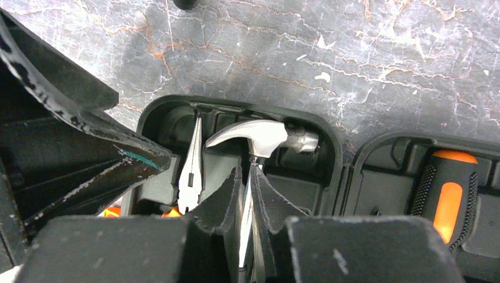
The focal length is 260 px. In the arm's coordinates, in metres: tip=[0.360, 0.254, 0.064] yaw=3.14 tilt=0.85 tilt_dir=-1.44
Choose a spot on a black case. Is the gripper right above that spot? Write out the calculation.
Black case: at (330, 187)
Going straight down, the gripper lands at: (257, 160)
Error right in the picture ≈ 0.050 m
Error up in the picture ≈ -0.012 m
Picture right, in the arm's axes = (cos(yaw), sin(yaw)) = (cos(3.14), sin(3.14)) = (-1.000, 0.002)
Picture up, in the arm's axes = (-sin(yaw), cos(yaw)) = (-0.002, -1.000)
Move = error right × picture right + error up × picture up = 0.050 × (-1.000, 0.002) + (-0.012) × (-0.002, -1.000) = (-0.050, 0.012) m
Goal = tip + move = (0.360, 0.254) + (-0.050, 0.012) = (0.310, 0.266) m
Distance to move = √((-0.050)² + 0.012²) = 0.051 m
Lined up (within 0.02 m)? 0.051 ≥ 0.02, so no
